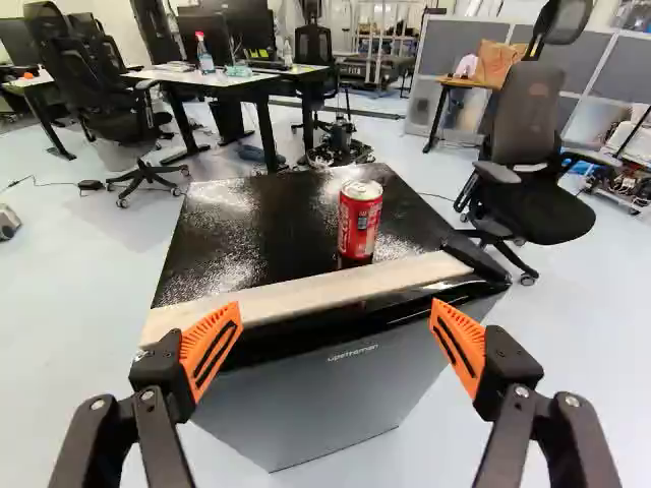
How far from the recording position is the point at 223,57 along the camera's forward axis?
5.750ft

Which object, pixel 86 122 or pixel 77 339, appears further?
pixel 86 122

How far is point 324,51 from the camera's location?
2282mm

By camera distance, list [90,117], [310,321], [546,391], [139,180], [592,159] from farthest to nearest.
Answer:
1. [139,180]
2. [90,117]
3. [592,159]
4. [546,391]
5. [310,321]

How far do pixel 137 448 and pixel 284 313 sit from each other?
37.87 inches

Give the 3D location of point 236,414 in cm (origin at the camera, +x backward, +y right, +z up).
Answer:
(-34.1, -13.9, -22.5)

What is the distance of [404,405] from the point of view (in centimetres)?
61.9

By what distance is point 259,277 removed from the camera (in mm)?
325

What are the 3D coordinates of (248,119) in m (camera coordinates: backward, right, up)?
(-3.668, -1.306, 2.070)

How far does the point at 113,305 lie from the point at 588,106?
422.6cm

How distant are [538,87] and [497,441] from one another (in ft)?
5.14

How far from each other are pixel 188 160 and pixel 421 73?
281.3cm

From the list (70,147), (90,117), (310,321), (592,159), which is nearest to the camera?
(310,321)

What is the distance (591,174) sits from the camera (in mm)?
2140

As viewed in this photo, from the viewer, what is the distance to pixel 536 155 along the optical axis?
122.3 cm

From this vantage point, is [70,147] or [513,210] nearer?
[513,210]

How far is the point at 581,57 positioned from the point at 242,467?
153.99 inches

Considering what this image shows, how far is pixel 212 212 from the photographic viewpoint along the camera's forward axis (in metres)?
0.43

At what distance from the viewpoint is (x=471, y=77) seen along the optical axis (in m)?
2.44

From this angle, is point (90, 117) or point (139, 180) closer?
point (90, 117)

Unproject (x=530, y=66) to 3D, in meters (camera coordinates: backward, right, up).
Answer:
(-1.025, 0.855, 0.826)

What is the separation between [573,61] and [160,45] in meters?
5.11

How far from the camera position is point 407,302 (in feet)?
1.01
